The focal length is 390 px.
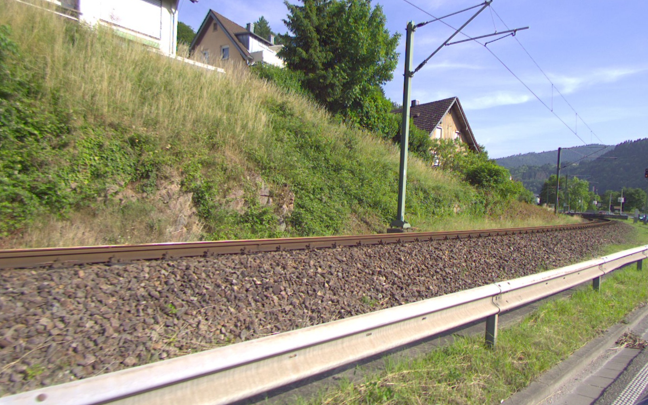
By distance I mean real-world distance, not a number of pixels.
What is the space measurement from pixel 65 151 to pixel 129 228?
1.97 meters

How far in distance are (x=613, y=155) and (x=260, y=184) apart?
1603 inches

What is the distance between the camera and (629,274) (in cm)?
811

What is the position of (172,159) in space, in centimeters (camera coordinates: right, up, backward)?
(-373, 102, -978)

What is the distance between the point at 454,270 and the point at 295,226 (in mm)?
6266

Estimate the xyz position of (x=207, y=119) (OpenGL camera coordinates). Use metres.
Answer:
(-3.45, 2.35, -11.75)

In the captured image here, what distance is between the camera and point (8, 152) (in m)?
7.52

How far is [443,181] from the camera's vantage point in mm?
25698

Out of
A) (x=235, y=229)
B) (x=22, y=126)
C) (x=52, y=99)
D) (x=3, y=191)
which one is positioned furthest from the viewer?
(x=235, y=229)

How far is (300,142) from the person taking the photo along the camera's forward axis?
1654 centimetres

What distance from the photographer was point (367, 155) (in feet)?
68.3

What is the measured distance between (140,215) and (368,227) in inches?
337

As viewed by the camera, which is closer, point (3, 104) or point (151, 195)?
point (3, 104)

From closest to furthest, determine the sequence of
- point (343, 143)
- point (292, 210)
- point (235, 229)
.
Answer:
1. point (235, 229)
2. point (292, 210)
3. point (343, 143)

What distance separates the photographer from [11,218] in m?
7.59

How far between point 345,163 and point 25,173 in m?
11.8

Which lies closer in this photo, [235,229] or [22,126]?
[22,126]

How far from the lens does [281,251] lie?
5.46 m

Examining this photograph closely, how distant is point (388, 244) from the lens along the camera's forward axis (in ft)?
22.7

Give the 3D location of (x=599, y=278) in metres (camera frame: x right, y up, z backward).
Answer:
(5.15, -1.36, -7.24)

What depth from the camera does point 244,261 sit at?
4744mm

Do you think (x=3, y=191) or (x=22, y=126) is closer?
(x=3, y=191)

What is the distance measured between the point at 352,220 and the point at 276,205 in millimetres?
4008
